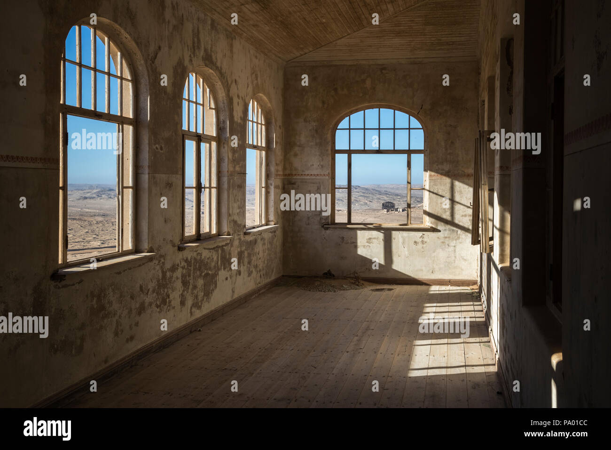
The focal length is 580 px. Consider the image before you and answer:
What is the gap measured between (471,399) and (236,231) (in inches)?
189

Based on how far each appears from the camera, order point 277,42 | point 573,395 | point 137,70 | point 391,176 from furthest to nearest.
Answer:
point 391,176, point 277,42, point 137,70, point 573,395

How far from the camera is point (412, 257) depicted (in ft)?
36.6

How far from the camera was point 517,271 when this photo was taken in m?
4.25

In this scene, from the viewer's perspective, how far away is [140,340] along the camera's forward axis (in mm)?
5965

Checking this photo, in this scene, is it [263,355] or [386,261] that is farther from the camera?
[386,261]

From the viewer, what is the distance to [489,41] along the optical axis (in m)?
7.58

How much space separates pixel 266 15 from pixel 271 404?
559 cm

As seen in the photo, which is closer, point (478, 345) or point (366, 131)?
point (478, 345)

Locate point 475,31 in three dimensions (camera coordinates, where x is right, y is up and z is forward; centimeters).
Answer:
(279, 317, 952)

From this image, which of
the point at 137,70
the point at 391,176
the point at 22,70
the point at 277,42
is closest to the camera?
the point at 22,70

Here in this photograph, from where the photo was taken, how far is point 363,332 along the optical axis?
7.35 meters

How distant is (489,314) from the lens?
724 centimetres

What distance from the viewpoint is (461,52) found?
34.3 feet

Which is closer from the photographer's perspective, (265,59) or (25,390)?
(25,390)

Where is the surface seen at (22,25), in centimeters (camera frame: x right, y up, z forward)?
(-204, 143, 418)

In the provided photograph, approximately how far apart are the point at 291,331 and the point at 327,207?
178 inches

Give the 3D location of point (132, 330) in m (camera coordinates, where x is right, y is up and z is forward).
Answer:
(-1.73, -1.05, 5.82)

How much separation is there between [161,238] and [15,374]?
2.50 m

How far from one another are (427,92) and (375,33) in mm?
1851

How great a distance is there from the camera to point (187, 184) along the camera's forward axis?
7.40 metres

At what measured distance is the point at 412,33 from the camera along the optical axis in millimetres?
9695
